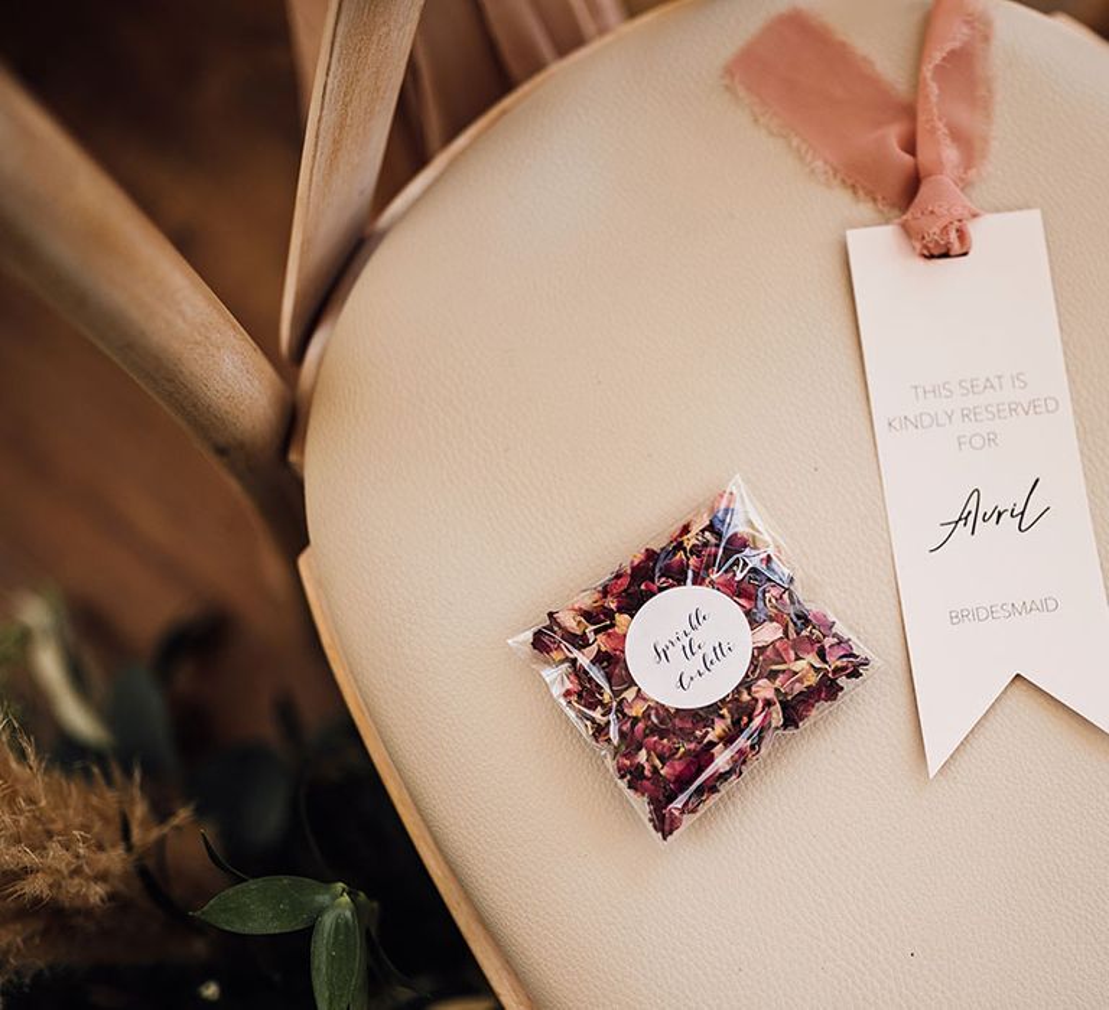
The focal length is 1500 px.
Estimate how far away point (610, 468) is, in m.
0.475
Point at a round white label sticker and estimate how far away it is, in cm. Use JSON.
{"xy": [689, 647], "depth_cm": 45.7}
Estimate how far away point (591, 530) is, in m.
0.473
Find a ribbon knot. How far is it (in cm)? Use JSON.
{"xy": [939, 220], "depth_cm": 47.0}
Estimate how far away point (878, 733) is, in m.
0.460
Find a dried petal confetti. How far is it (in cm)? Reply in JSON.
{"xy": [693, 661], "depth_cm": 45.6}
